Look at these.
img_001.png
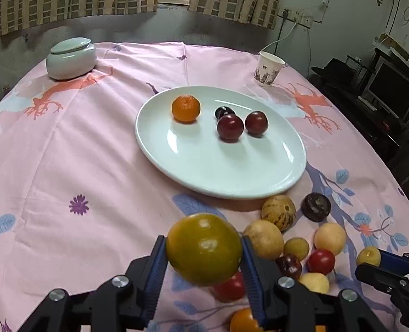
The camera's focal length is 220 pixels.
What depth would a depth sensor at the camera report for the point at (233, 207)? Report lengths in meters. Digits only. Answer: 0.253
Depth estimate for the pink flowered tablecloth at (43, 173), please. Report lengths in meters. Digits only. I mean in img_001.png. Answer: 0.233
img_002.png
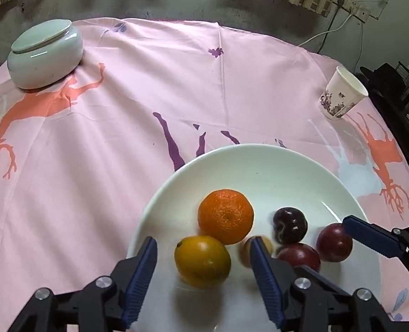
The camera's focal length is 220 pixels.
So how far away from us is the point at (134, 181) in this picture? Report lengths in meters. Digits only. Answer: 0.203
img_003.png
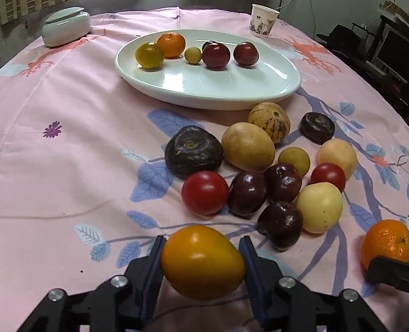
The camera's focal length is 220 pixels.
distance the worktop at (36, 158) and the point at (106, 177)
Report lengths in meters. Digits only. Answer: 0.090
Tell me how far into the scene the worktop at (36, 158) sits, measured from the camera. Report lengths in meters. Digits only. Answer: 0.170
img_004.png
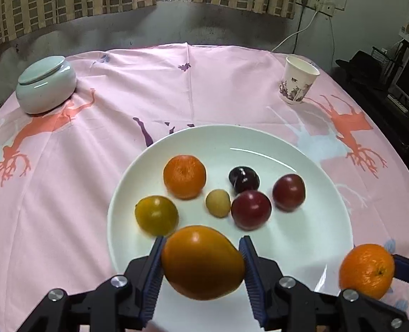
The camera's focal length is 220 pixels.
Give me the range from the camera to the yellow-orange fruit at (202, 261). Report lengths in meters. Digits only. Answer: 0.089
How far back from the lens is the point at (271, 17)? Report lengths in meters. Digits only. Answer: 0.878
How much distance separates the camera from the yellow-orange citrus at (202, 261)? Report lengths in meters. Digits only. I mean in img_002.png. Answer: 0.131
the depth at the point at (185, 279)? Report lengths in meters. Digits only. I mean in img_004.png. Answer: 0.089
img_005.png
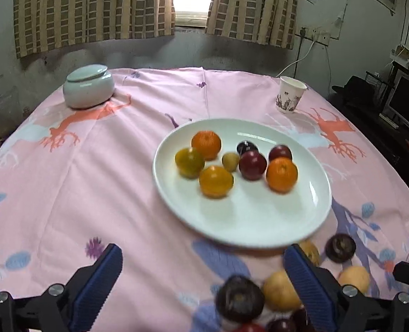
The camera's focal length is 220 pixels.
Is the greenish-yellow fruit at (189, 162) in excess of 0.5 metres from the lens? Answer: no
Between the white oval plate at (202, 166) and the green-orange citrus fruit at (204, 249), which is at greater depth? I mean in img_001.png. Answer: white oval plate
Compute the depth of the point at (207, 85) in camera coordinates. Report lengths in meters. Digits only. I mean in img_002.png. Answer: 0.312
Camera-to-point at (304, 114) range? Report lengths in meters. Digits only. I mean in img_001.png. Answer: 0.460
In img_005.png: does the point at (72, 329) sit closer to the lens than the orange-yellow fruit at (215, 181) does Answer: yes
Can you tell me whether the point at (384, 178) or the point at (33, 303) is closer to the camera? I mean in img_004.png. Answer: point at (33, 303)
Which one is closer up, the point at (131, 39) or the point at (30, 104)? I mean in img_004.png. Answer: point at (30, 104)
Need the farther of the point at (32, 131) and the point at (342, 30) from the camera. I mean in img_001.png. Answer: point at (342, 30)
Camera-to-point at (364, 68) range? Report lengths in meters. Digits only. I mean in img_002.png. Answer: 0.914
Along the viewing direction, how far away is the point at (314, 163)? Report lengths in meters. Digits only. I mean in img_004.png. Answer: 0.256
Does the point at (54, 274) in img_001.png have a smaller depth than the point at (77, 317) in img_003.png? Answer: no
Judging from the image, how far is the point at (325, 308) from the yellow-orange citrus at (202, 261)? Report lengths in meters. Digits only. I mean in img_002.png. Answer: 0.089
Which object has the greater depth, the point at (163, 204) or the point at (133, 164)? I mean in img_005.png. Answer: point at (133, 164)
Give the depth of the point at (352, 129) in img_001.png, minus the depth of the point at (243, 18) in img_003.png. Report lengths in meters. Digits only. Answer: -0.129
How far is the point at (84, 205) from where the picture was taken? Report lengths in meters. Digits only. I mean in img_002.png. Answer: 0.178
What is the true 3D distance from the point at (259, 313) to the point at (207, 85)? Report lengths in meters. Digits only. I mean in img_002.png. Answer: 0.297
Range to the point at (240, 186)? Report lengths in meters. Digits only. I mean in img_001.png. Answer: 0.273
